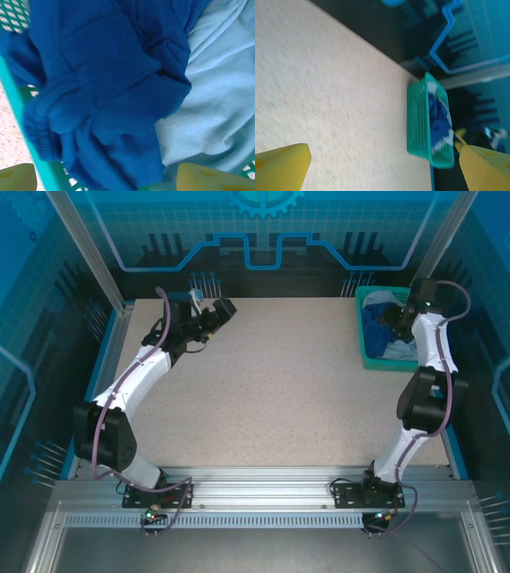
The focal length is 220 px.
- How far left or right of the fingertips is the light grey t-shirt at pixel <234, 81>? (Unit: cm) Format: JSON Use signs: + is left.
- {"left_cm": -10.1}
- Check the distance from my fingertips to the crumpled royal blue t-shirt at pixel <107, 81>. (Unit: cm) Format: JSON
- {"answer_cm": 5.4}
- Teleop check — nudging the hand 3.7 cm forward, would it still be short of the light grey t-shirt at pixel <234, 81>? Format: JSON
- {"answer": true}
